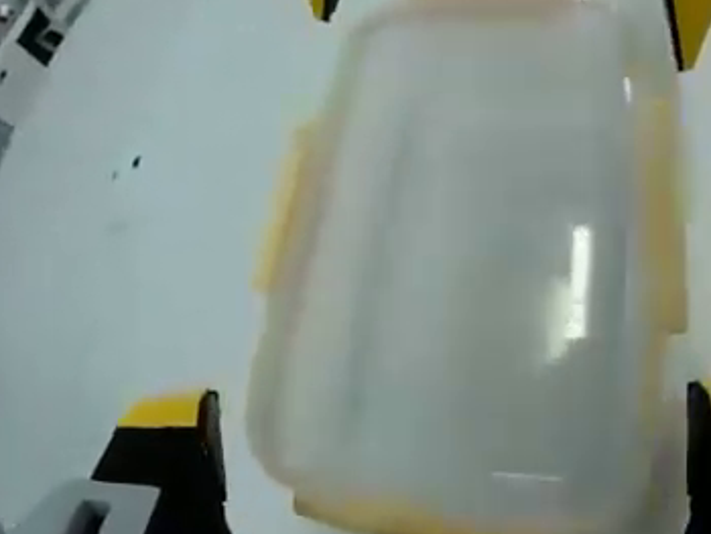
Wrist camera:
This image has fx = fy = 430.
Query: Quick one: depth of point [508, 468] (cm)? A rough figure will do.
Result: Around 15 cm
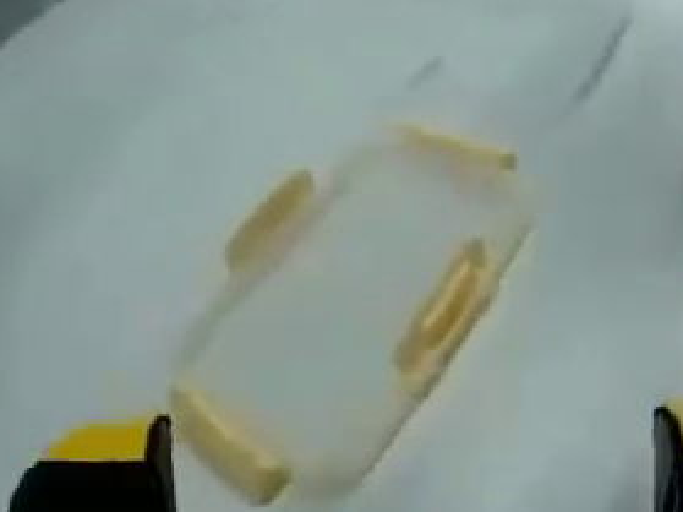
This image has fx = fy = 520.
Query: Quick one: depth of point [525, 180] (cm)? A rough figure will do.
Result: Around 25 cm
